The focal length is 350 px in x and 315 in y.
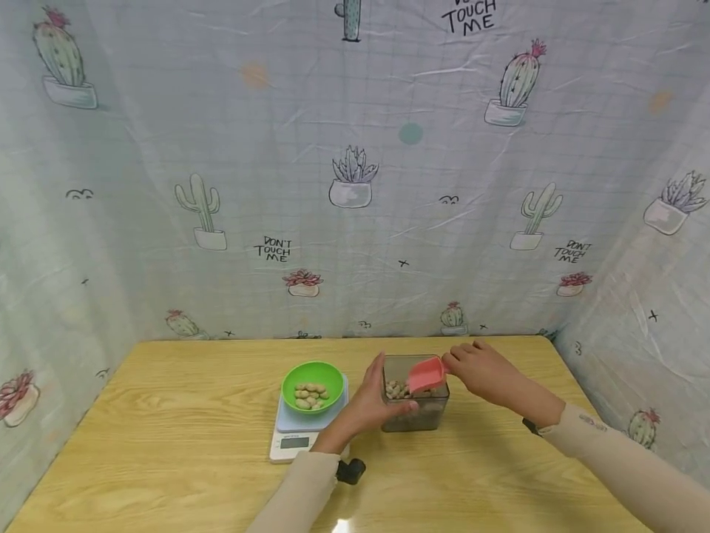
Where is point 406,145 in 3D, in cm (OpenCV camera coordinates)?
(8.5, -22.1, 57.0)

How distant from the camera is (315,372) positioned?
0.70m

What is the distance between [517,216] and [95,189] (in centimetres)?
74.8

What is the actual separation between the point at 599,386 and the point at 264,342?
0.77 m

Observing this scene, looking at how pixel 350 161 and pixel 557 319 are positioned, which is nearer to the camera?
pixel 350 161

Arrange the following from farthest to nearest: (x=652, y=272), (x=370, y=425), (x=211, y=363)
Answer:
(x=211, y=363)
(x=652, y=272)
(x=370, y=425)

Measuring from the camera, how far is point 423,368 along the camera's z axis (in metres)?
0.60

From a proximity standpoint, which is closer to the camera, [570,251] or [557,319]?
[570,251]

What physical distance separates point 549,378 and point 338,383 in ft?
1.59

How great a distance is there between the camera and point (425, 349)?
871 mm

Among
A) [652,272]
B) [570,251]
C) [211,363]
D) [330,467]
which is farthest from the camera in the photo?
[211,363]

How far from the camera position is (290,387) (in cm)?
67.5

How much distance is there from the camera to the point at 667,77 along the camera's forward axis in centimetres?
49.0

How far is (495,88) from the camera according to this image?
1.655 ft

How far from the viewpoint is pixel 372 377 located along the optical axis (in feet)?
1.98

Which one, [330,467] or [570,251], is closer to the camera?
[330,467]

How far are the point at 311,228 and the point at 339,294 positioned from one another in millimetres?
188

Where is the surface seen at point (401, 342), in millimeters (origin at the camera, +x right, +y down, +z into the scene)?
(119, 213, 875)

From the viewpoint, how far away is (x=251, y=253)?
70.3 cm

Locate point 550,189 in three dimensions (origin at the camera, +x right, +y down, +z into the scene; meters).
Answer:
(0.363, -0.158, 0.614)

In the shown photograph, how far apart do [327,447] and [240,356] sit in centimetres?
38.1

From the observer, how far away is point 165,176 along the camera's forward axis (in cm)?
59.9

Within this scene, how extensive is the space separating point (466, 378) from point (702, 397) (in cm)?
36.1
